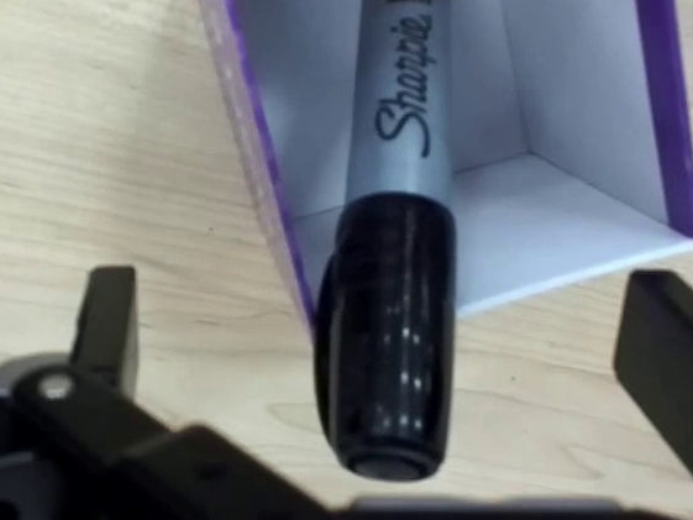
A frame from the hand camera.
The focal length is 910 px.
### Give me the depth of the marker near (402,176).
A: 3.2 in
B: 0.7 in
C: 6.9 in
D: 1.4 in
C

### Ranking the spot at (172,137) and the spot at (188,456) by distance from the camera, which comes out farther?
A: the spot at (172,137)
B: the spot at (188,456)
A

### How far is the marker near (402,176) away from the spot at (172,137)?
A: 3.5 in
B: 7.3 in
A

### If I drew a straight line from the spot at (645,54) to the spot at (358,336), how long would it be?
A: 1.3 in
B: 2.0 in
C: 3.2 in
D: 4.9 in
C

### i need the depth for the spot at (547,264)
A: 4.9 in
B: 18.0 in
C: 11.6 in
D: 7.6 in
D

